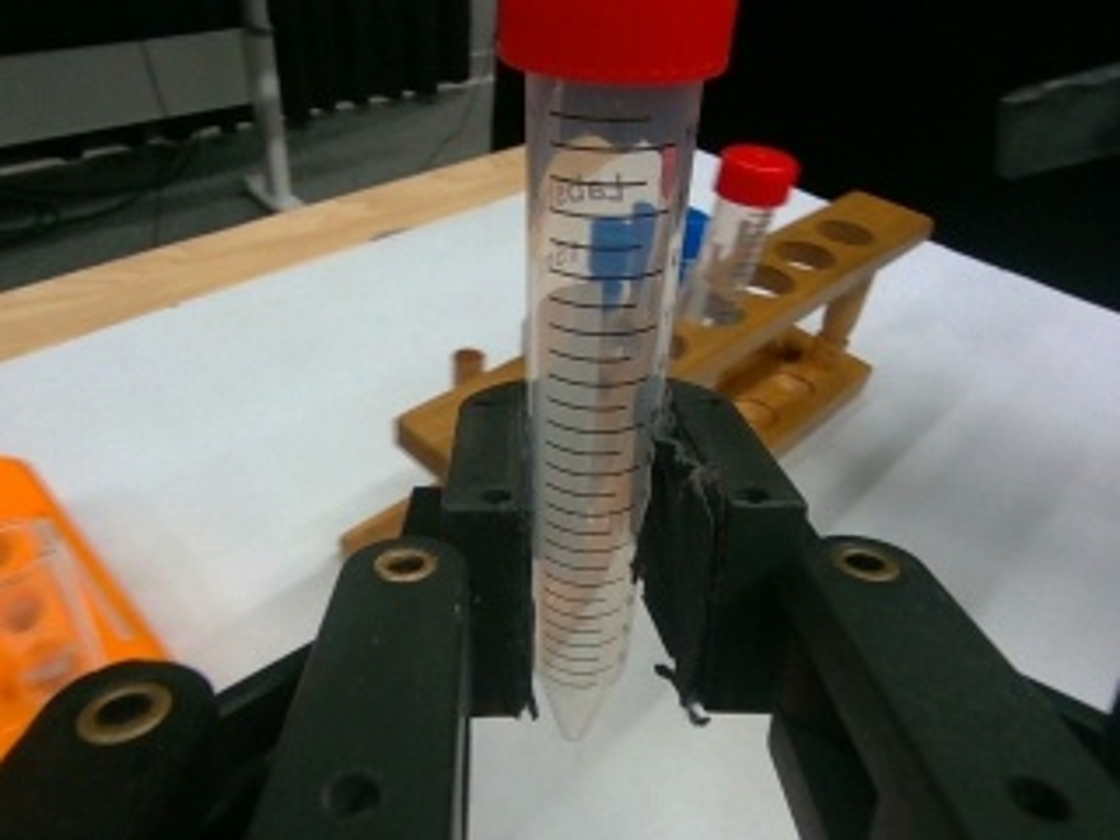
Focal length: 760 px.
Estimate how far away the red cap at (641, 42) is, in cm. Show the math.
Actual size ≈ 1.9 cm
Opposite edges: (498, 42), (729, 42)
Size in the image = 729 - 498 = 231 px
Distance from the camera = focal length × actual size / size in the image = 760 × 1.9 / 231 = 6.3 cm
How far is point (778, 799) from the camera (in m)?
0.203
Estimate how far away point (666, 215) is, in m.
0.068
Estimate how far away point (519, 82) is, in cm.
143.6
